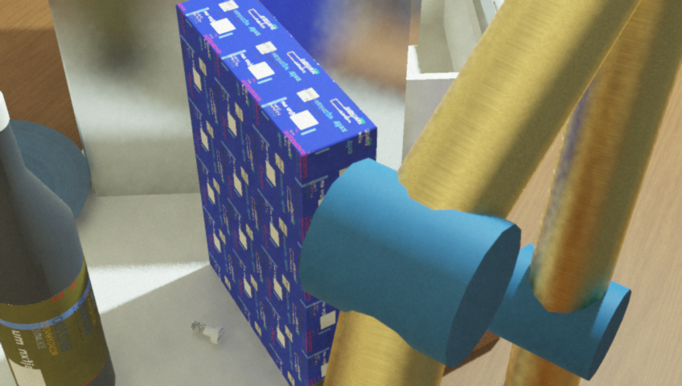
[request] Find the distance between the spot at pixel (89, 307) and the camera. [m]
[reply] 0.741 metres
[request] From this vantage point, how far off is the spot at pixel (367, 86)? [m]
[reply] 0.907 metres
[request] At what distance from the camera does the bolt at (209, 331) appear? [m]
[reply] 0.850 metres
[request] depth of the spot at pixel (119, 55)
[m]
[reply] 0.867 metres
[request] What's the range from the camera to the spot at pixel (181, 83)? [m]
[reply] 0.892 metres
[request] Camera-to-spot at pixel (265, 316) range? [m]
[reply] 0.811 metres
[request] Please report the distance between the lens and the spot at pixel (103, 359). [m]
[reply] 0.785 metres
